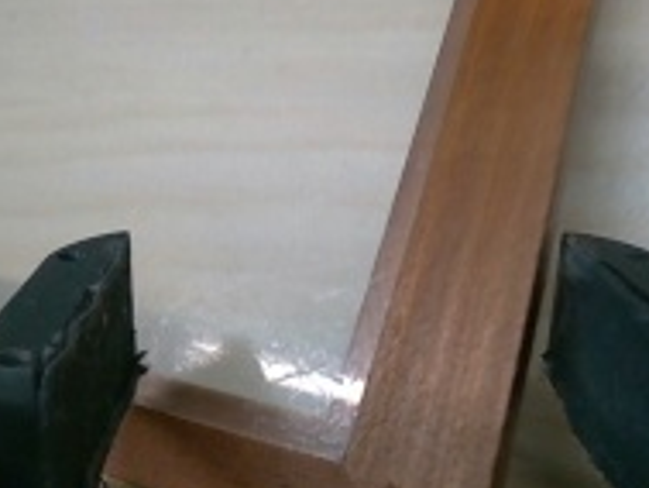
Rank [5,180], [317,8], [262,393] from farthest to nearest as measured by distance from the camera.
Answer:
[5,180] > [317,8] > [262,393]

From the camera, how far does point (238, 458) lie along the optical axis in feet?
0.312

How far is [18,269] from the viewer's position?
0.186m

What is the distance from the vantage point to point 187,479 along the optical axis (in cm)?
9.6

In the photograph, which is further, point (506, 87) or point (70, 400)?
point (506, 87)

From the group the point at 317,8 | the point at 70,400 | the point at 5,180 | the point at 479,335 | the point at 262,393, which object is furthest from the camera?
the point at 5,180

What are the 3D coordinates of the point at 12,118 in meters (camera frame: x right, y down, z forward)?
(-0.090, -0.036, 0.208)

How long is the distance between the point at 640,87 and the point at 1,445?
125mm

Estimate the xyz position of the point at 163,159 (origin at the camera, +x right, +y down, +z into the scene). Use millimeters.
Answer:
(-40, -21, 181)

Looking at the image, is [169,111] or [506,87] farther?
[169,111]

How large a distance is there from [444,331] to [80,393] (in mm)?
45

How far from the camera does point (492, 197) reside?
0.337ft

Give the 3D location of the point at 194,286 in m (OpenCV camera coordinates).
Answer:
(-0.029, 0.010, 0.165)

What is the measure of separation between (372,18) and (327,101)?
22mm

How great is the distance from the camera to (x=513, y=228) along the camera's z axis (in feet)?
0.326

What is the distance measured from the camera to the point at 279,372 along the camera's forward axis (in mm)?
150

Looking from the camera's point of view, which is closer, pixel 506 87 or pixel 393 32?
pixel 506 87

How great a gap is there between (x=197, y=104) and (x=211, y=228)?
0.034 metres

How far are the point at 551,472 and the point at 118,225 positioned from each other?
0.111m

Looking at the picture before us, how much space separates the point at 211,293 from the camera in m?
0.162

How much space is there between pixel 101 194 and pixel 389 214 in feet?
0.251

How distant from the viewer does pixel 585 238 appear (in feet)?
0.299

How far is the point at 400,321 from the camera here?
0.098m
